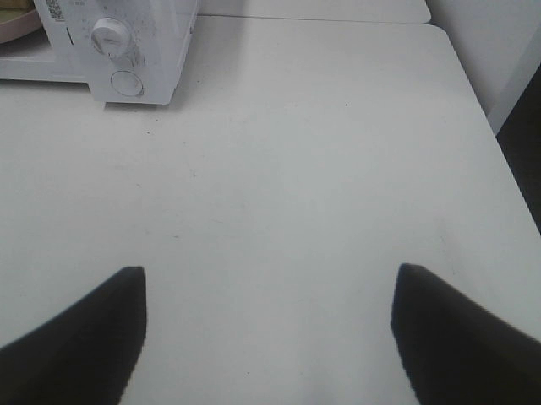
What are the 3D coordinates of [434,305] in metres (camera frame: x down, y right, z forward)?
(0.027, 0.037, 0.097)

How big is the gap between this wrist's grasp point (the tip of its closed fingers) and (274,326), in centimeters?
24.6

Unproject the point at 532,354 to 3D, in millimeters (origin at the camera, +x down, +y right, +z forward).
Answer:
(29, 45, 74)

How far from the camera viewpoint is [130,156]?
478 mm

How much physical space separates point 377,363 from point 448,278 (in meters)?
0.108

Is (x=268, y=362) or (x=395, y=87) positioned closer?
(x=268, y=362)

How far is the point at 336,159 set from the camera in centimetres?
48.2

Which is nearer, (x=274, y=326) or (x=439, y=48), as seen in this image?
(x=274, y=326)

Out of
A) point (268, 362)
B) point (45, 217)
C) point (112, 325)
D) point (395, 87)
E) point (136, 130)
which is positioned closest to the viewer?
point (112, 325)

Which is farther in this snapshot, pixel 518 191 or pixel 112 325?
pixel 518 191

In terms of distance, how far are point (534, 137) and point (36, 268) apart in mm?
669

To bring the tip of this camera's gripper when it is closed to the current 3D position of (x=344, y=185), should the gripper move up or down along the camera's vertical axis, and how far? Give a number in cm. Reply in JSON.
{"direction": "up", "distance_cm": 3.2}

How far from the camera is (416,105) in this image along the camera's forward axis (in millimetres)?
552

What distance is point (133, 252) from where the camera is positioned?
397mm

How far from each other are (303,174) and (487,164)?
0.210 meters

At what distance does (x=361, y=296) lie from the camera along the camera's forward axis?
37.0 cm

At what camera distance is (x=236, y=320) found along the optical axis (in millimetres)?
355

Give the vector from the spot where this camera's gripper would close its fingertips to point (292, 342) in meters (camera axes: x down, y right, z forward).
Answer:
(0.095, 0.017, 0.222)

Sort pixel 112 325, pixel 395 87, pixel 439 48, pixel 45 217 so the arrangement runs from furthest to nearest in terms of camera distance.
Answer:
1. pixel 439 48
2. pixel 395 87
3. pixel 45 217
4. pixel 112 325

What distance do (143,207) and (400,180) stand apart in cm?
27.5

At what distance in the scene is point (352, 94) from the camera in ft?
1.845

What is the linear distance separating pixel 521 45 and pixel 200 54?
0.415 meters

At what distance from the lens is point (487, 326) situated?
0.084 meters

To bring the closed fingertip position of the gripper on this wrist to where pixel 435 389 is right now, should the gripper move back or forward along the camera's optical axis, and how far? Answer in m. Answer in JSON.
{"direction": "back", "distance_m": 0.023}

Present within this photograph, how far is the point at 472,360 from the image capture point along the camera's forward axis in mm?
82

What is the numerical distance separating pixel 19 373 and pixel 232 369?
285 mm

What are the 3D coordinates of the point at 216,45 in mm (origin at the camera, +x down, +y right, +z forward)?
(-210, -80, 631)
